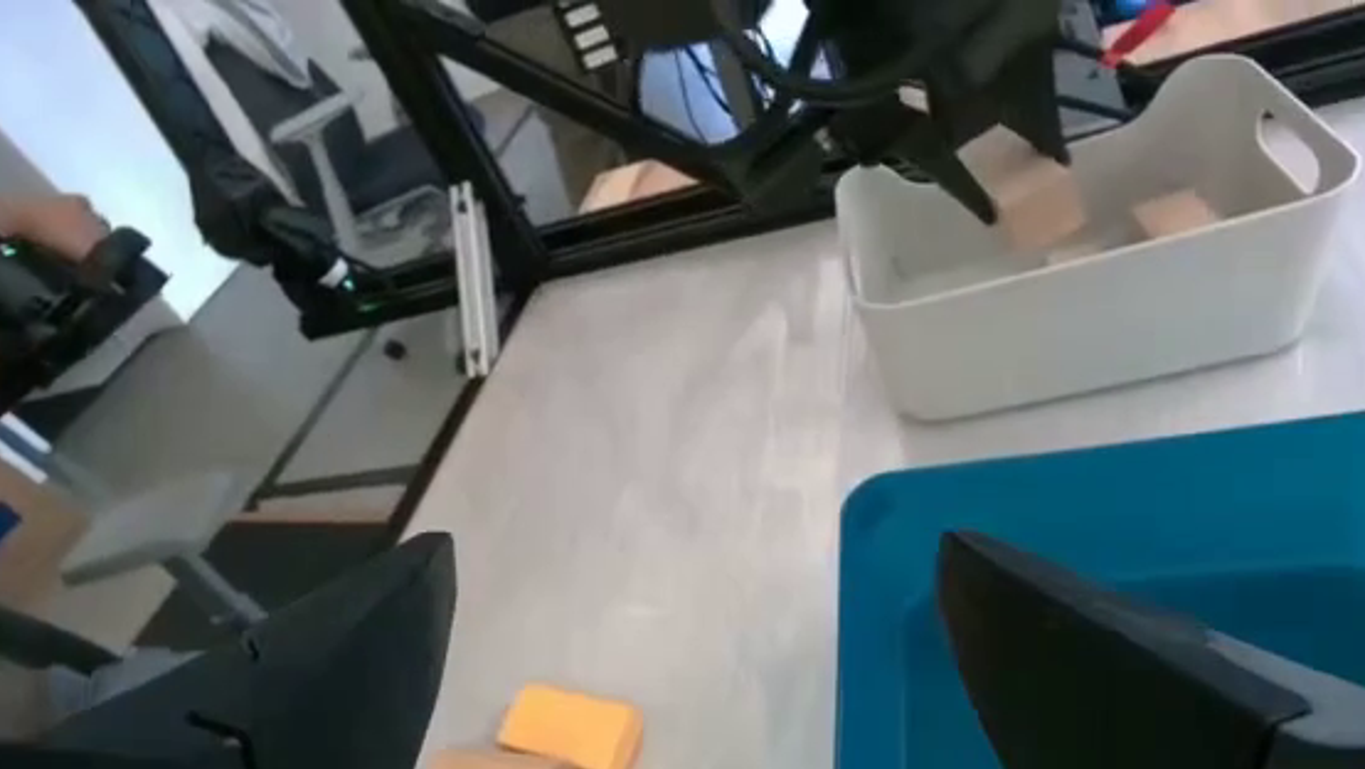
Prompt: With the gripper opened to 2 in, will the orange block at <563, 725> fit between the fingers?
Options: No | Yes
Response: Yes

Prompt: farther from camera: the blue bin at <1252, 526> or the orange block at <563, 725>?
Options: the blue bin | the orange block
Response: the orange block

